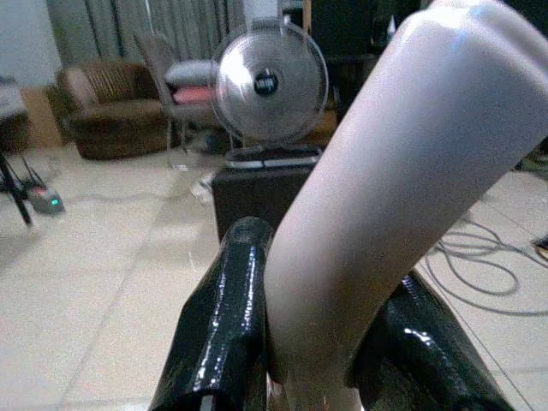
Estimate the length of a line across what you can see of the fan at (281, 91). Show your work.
Real span: about 38.9 cm
Endpoints: (214, 96), (327, 89)
Span in the image = sqrt((327 - 214)^2 + (96 - 89)^2) = 113 px
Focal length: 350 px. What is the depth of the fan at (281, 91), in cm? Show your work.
Depth = focal length * real span / span in the image = 350 * 38.9 / 113 = 120.5 cm
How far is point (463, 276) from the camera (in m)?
1.062
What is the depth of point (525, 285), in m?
1.020
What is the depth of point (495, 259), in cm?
112.6
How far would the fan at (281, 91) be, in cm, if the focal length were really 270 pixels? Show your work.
Depth = focal length * real span / span in the image = 270 * 38.9 / 113 = 92.9 cm
